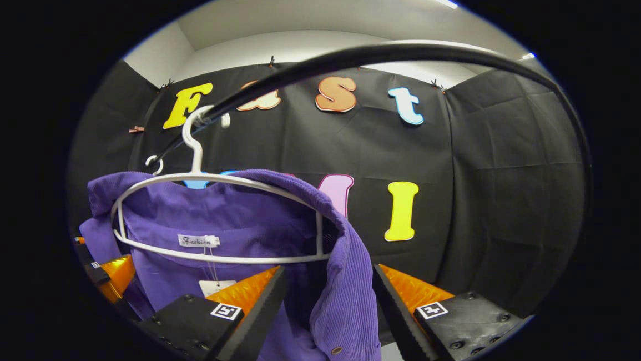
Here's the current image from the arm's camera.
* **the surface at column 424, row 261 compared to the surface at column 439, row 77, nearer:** the surface at column 424, row 261
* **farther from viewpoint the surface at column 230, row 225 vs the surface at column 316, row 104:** the surface at column 316, row 104
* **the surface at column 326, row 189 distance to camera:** 70 centimeters
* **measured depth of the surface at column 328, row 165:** 71 centimeters
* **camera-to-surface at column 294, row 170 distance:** 70 centimeters
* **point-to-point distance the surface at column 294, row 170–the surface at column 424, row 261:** 80 centimeters
